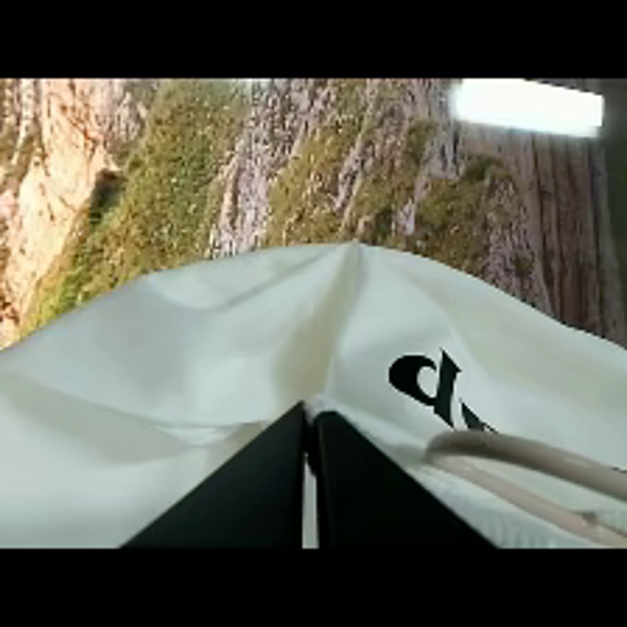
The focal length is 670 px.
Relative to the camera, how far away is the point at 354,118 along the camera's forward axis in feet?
1.14

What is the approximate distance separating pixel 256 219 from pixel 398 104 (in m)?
0.11

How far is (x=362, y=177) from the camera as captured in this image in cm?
35.3

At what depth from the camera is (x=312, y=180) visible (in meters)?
0.34

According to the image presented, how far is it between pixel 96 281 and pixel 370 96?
6.79 inches

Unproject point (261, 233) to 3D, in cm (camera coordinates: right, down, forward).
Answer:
(-1.5, -4.4, 32.8)

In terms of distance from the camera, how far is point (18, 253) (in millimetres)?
277

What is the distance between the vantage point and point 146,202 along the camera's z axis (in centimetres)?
30.0

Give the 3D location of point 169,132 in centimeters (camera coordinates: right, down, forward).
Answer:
(-5.5, -8.6, 30.2)

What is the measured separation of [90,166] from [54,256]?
1.63 inches

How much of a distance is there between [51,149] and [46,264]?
0.05 m

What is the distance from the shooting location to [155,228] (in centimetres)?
30.2

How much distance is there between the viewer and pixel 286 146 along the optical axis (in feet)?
1.09

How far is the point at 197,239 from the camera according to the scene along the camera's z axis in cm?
31.2

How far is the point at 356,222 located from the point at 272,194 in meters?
0.05

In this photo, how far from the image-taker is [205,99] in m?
0.31

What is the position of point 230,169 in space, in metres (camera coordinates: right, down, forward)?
(-0.029, -0.073, 0.318)

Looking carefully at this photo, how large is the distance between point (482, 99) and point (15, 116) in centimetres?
25.6
